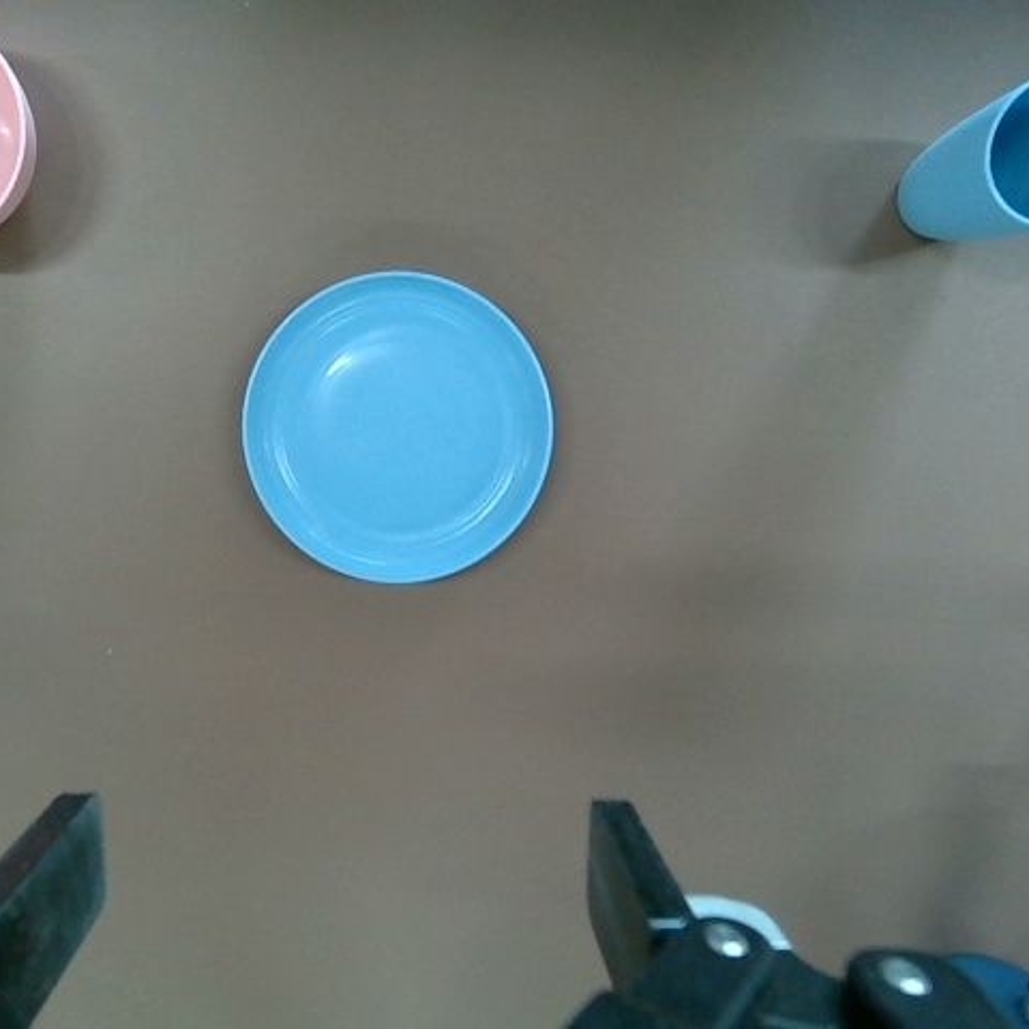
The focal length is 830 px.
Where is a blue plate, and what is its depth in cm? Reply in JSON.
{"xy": [395, 419], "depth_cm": 54.9}
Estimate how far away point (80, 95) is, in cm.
52.7
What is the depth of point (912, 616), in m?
0.566
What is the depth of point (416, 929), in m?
0.612
